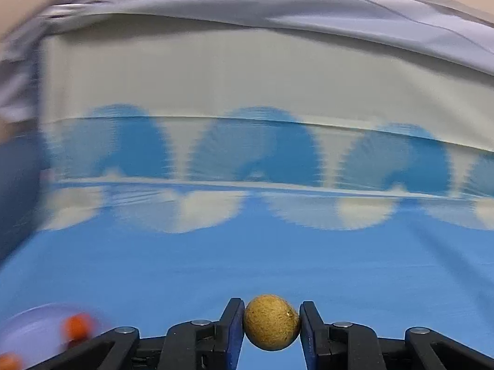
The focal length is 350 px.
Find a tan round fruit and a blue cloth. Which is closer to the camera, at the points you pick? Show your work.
Tan round fruit: pixel (271, 329), depth ~ 11.8 cm
Blue cloth: pixel (416, 278), depth ~ 47.0 cm
Compare the depths: 11.8 < 47.0
Answer: tan round fruit
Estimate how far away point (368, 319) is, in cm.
40.6
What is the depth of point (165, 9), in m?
0.56
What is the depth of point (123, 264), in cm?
50.0
